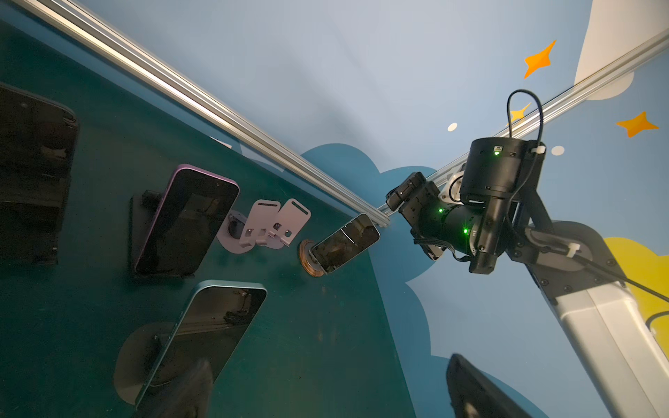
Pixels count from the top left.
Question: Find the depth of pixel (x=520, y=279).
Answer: 23.3 inches

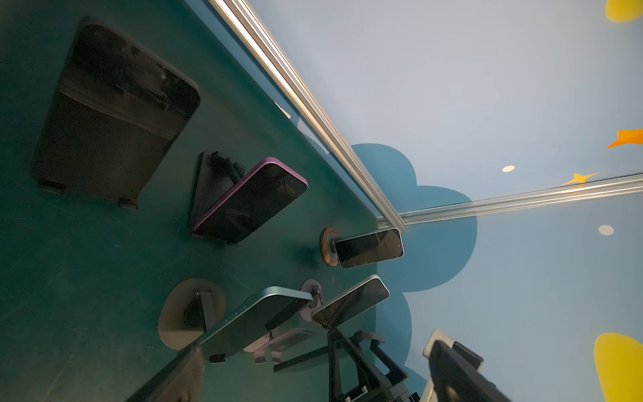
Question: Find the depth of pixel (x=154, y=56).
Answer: 5.8 inches

